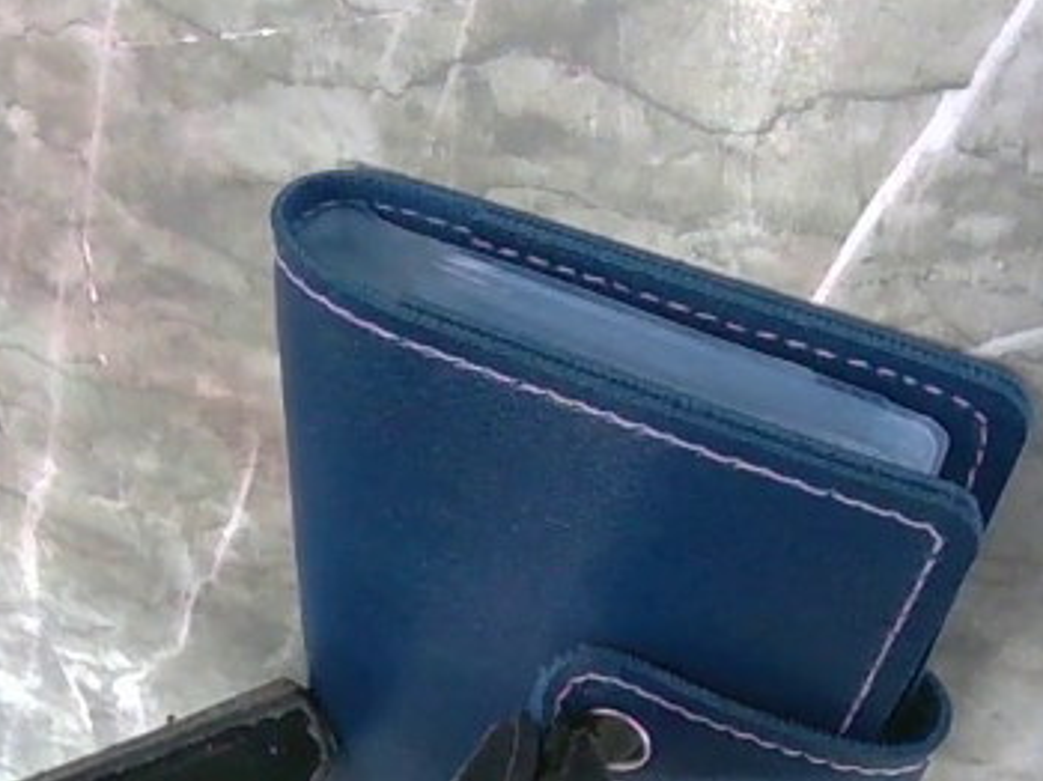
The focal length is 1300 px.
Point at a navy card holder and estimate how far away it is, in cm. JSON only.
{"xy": [645, 523], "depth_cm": 12.7}
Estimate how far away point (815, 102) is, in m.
0.112
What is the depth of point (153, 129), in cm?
14.1
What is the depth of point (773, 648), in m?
0.132
